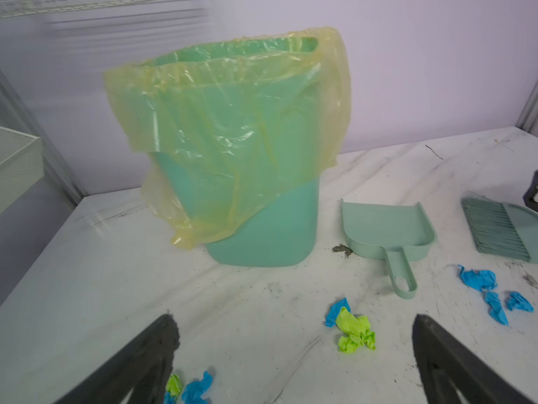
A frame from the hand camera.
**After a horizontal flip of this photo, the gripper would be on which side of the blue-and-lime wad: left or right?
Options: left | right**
right

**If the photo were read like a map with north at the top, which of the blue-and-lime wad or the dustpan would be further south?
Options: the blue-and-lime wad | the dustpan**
the blue-and-lime wad

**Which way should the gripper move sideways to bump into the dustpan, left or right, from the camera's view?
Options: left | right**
right

